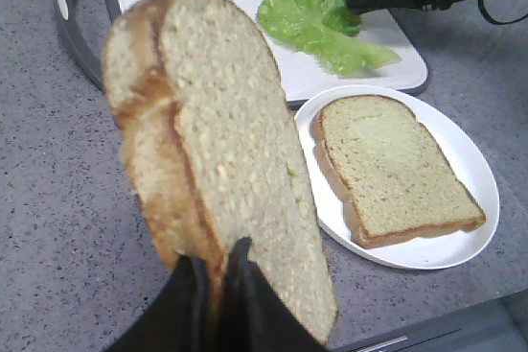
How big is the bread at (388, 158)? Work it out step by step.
Physical span ≈ 13.8 cm
Edge pixels: (361, 95), (422, 236)
Span in the image = √((422 − 361)² + (236 − 95)²) = 154 px
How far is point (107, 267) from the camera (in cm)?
32.0
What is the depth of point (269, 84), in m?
0.176
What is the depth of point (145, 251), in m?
0.331
